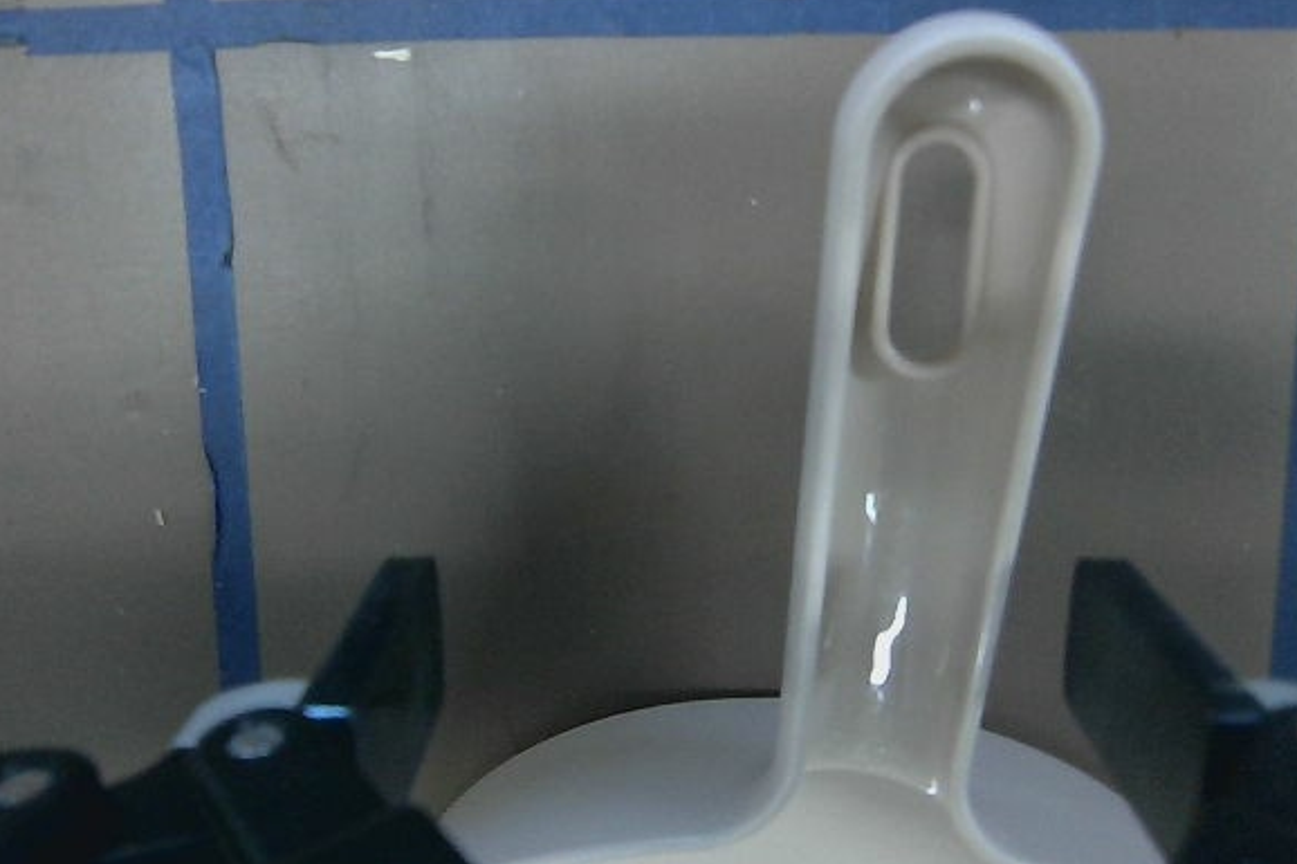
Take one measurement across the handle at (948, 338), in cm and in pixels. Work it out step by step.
True span ≈ 16.2 cm
Edge pixels: (906, 782), (979, 14)
Apparent span = √((979 - 906)² + (782 - 14)²) = 771 px
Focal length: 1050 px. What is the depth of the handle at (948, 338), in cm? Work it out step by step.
Distance from the camera = focal length × true span / apparent span = 1050 × 16.2 / 771 = 22.1 cm
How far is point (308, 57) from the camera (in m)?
0.224
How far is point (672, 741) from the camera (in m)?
0.229
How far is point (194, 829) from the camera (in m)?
0.092
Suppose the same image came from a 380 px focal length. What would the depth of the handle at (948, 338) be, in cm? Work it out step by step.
Distance from the camera = focal length × true span / apparent span = 380 × 16.2 / 771 = 8.0 cm
